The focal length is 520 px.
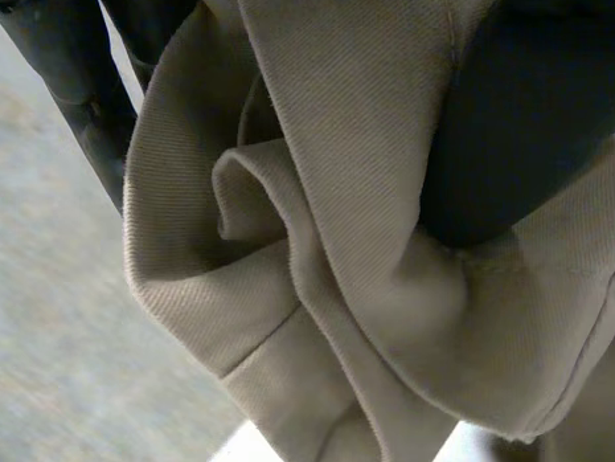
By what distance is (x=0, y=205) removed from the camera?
1.772 feet

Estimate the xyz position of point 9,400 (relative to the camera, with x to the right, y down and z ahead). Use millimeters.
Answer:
(-322, 183, 550)

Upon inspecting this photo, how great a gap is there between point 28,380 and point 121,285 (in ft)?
0.47

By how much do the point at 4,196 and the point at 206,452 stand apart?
1.162 ft

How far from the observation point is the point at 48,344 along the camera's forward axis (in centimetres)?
55.4

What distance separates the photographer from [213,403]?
58.4 cm

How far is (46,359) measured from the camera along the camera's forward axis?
0.55 m

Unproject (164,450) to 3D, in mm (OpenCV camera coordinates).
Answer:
(-163, 251, 578)

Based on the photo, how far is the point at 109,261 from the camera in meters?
0.56

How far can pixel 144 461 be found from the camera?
1.886 feet

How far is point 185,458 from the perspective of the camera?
58.2 centimetres

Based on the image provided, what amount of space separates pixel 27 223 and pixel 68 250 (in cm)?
4.9

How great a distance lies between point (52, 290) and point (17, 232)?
7.0 cm

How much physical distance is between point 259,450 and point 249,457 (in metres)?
0.02

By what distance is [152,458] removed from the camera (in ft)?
1.89

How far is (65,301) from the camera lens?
0.56 m

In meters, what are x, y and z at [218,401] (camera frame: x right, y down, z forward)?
(-0.102, 0.196, 0.585)

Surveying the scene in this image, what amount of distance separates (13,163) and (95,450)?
0.32 meters
